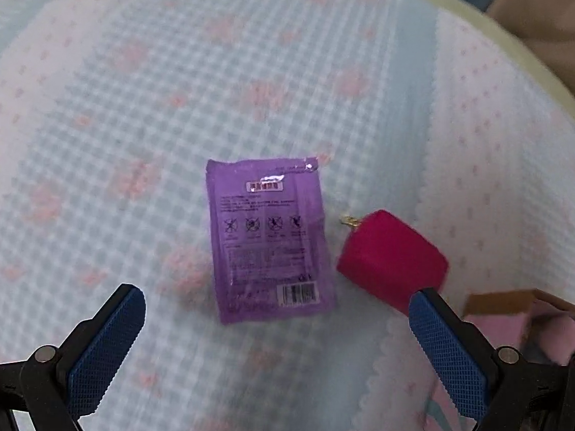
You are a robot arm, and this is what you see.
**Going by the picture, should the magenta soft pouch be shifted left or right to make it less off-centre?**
left

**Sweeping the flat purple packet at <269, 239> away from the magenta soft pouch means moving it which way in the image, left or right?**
left

